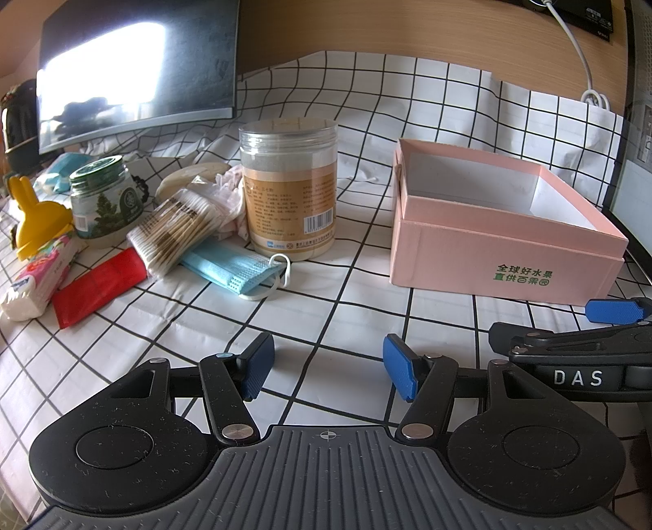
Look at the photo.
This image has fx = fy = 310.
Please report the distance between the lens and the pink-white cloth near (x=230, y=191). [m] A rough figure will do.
0.24 meters, roughly.

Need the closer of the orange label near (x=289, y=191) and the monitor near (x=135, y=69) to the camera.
The orange label sits closer.

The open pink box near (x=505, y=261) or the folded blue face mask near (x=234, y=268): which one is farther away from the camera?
The folded blue face mask is further.

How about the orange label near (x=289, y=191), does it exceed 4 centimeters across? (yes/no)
Yes.

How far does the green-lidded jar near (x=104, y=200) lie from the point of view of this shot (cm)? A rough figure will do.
The camera is 23 centimeters from the green-lidded jar near (x=104, y=200).

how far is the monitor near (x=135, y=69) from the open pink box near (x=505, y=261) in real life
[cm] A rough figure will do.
Somewhere around 59 centimeters.

